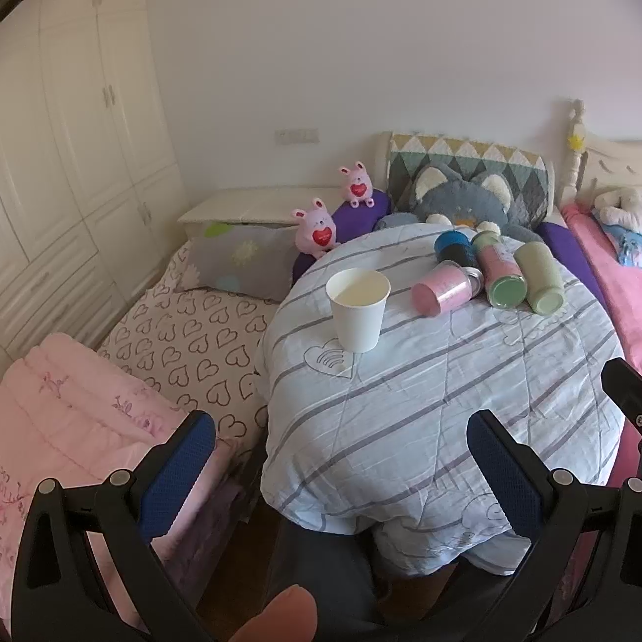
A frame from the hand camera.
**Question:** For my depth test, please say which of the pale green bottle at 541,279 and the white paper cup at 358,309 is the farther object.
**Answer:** pale green bottle

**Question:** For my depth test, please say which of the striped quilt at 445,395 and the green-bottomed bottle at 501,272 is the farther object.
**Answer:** green-bottomed bottle

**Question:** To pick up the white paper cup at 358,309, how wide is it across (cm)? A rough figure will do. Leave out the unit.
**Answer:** 6

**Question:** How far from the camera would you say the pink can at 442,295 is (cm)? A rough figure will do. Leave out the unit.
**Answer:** 39

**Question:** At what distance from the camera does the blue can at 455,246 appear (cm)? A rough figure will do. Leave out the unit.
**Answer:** 44

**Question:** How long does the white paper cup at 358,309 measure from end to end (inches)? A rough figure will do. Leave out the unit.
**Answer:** 4

